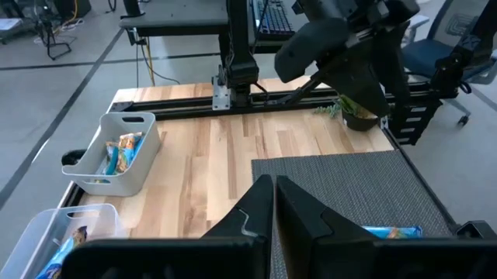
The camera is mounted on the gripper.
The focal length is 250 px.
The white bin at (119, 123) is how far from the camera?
63.4 cm

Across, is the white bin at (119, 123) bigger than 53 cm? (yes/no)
no

